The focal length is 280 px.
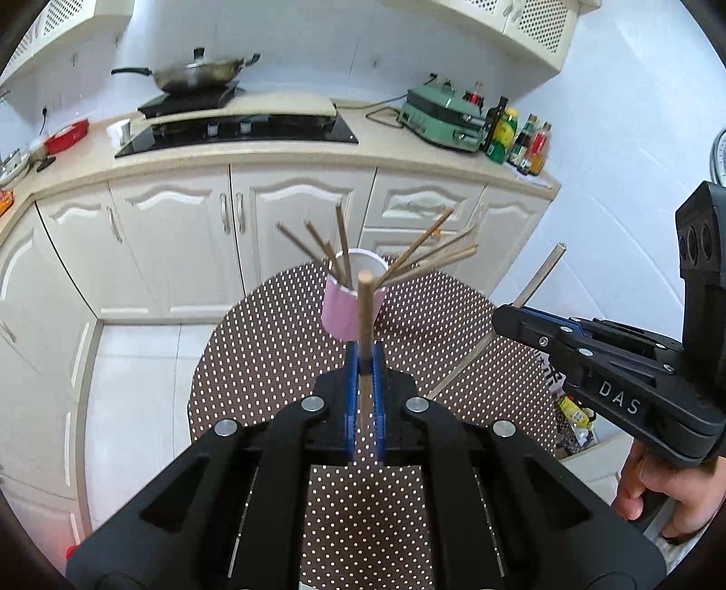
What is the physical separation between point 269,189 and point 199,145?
247mm

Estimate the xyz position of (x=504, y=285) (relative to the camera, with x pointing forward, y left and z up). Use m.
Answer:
(1.317, -0.721, -0.027)

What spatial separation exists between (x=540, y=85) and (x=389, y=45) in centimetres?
72.1

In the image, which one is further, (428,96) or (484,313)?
(428,96)

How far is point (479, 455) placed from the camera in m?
0.06

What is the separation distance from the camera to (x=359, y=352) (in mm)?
112

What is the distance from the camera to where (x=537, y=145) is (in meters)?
0.90

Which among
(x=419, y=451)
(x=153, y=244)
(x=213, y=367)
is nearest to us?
(x=419, y=451)

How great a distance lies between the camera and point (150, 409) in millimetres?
761

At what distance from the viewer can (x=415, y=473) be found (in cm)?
28.1

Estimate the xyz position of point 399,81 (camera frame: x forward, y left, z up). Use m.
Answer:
(1.008, -0.152, 0.884)

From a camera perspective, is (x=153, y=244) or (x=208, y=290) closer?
(x=153, y=244)

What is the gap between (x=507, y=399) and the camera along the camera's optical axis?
0.37 meters

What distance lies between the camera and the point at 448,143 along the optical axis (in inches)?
33.39

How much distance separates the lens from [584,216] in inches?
32.94

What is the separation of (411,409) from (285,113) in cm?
82.0

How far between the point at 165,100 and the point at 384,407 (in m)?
0.98
